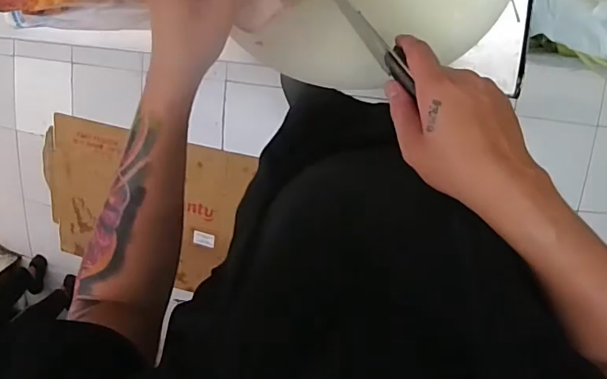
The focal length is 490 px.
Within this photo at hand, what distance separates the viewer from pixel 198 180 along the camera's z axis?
157.2 centimetres

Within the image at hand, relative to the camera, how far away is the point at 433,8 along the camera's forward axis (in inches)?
17.50

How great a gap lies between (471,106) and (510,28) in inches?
10.81

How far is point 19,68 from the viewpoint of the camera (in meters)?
1.531

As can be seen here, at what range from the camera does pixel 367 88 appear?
0.497 meters

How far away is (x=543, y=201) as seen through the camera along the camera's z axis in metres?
0.324

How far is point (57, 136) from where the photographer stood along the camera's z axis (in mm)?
1597

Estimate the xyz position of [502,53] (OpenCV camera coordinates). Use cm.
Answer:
(24.7, -16.1, 55.1)

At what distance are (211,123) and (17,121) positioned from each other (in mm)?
802

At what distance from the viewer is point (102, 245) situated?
42.7 centimetres

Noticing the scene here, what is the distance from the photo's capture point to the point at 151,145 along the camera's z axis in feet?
1.356

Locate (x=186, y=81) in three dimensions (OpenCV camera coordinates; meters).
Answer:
(-0.100, -0.090, 0.402)

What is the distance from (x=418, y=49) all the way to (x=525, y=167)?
0.129 m

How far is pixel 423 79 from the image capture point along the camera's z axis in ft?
1.164

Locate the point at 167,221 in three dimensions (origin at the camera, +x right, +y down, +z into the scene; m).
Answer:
(-0.127, 0.033, 0.449)
